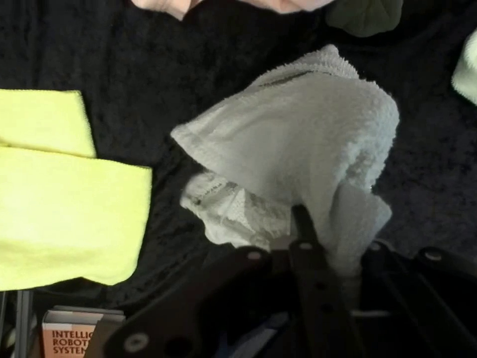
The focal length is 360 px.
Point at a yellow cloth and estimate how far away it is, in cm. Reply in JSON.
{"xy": [42, 207], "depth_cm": 35.4}
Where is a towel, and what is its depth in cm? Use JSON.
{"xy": [289, 143], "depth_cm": 16.7}
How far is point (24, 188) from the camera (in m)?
0.344
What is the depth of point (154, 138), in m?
0.352
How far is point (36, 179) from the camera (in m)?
0.343
